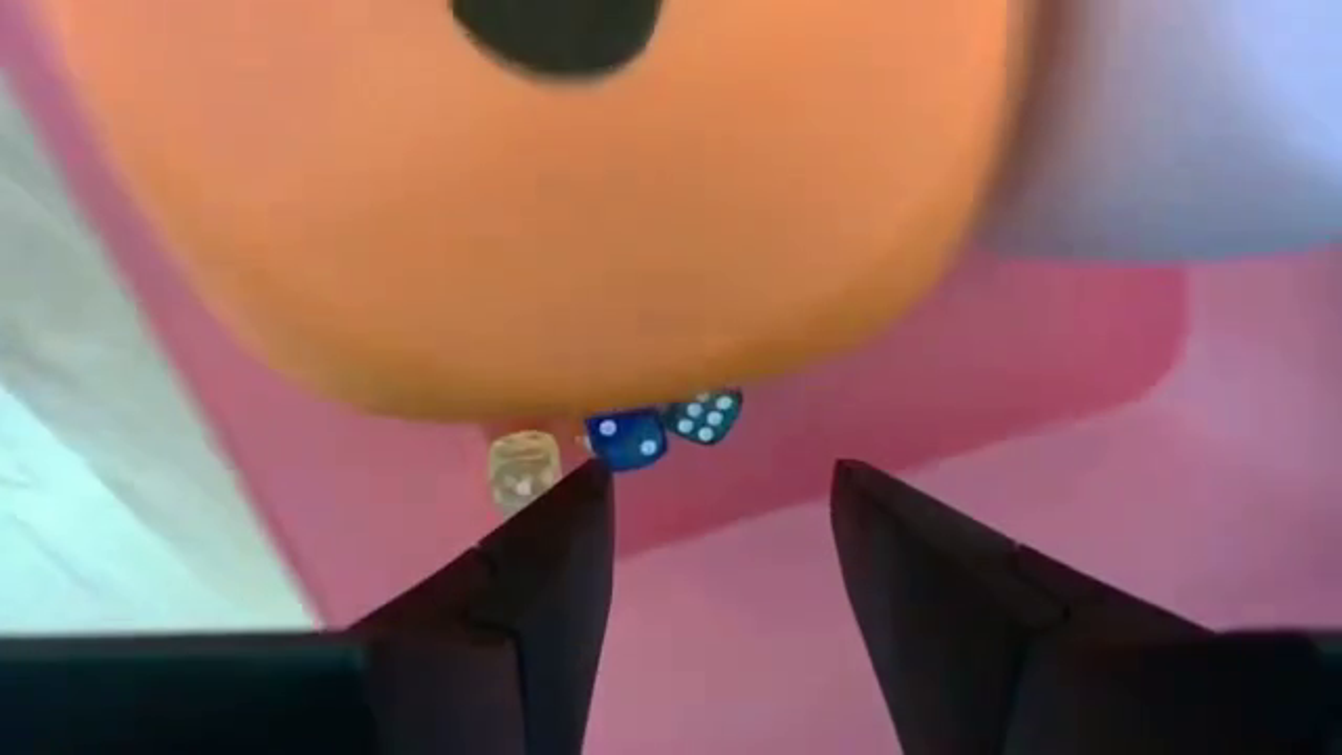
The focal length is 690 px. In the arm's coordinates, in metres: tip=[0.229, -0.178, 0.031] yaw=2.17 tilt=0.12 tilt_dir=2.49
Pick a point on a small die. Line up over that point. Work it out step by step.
Small die: pixel (625, 433)
Where the gripper would land: (701, 412)
Gap right in the image ≈ -0.016 m
Gap up in the image ≈ 0.002 m
Image right, in the arm's axes = (cos(yaw), sin(yaw)) = (cos(2.17), sin(2.17)) = (-0.564, 0.826)
Image up, in the arm's axes = (-sin(yaw), cos(yaw)) = (-0.826, -0.564)
Move = gap right × image right + gap up × image up = -0.016 × (-0.564, 0.826) + 0.002 × (-0.826, -0.564) = (0.007, -0.014) m
Target = tip + move = (0.229, -0.178) + (0.007, -0.014) = (0.236, -0.192) m
Distance to move = √(0.007² + (-0.014)²) = 0.016 m
Lined up before moving (within 0.02 m)? 0.016 < 0.02, so yes
